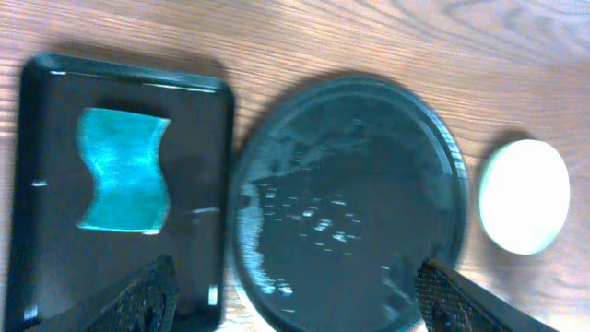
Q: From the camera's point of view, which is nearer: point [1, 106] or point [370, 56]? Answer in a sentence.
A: Point [1, 106] is in front.
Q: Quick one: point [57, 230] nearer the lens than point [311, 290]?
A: yep
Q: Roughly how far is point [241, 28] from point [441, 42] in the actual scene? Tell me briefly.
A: Looks like 31.0cm.
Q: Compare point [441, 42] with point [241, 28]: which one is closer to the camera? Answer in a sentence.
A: Point [241, 28] is the nearer one.
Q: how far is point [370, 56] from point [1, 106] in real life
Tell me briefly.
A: roughly 41.6cm
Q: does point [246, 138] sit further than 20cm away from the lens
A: yep
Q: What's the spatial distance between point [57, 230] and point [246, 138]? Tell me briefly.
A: Close to 21.1cm.
